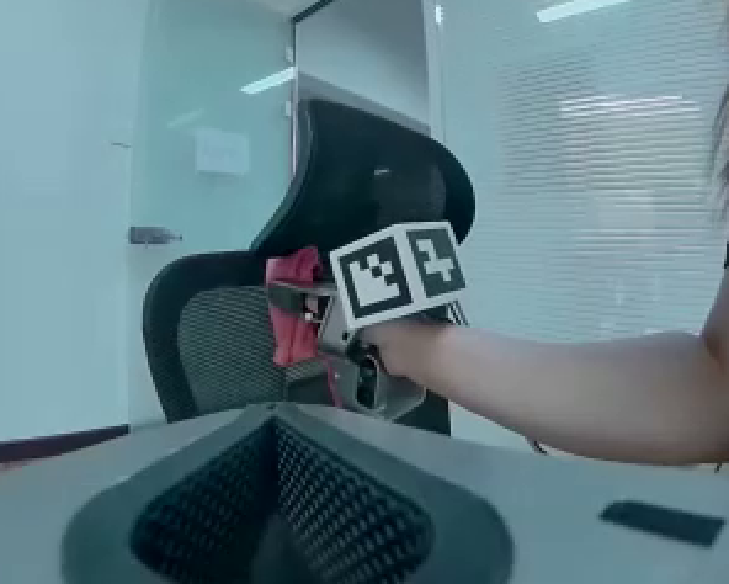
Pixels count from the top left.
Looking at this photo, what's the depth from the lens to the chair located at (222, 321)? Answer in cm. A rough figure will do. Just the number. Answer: 39
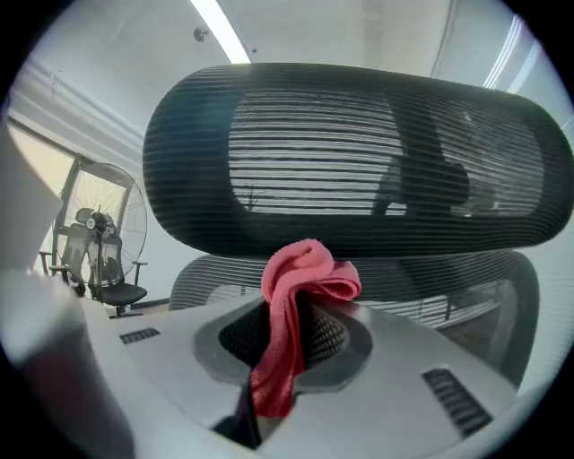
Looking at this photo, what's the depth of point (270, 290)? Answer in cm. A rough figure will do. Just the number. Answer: 9
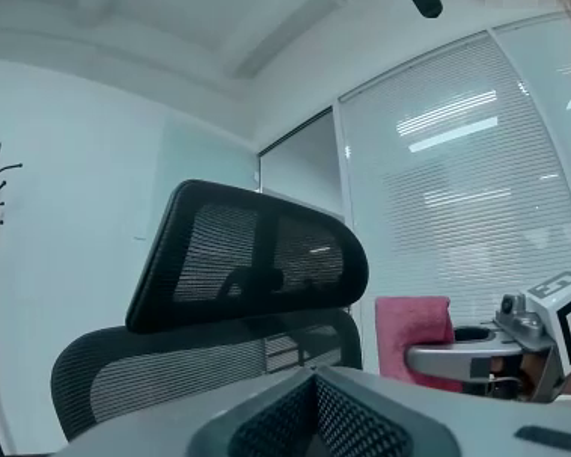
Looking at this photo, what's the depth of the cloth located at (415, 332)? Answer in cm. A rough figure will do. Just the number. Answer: 18
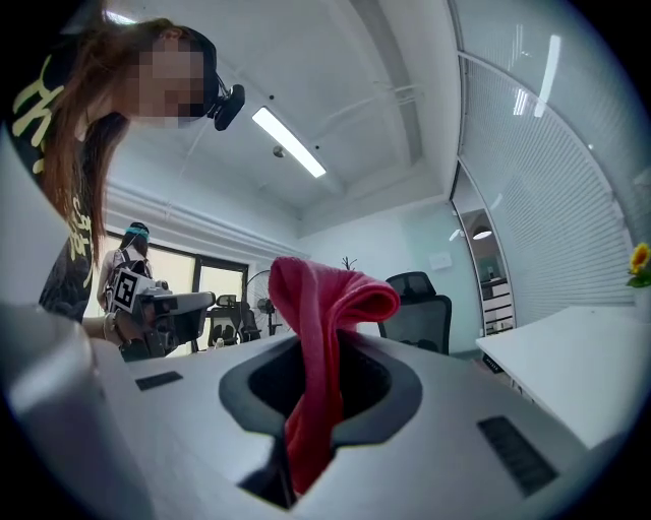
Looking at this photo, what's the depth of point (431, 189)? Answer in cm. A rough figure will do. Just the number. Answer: 215
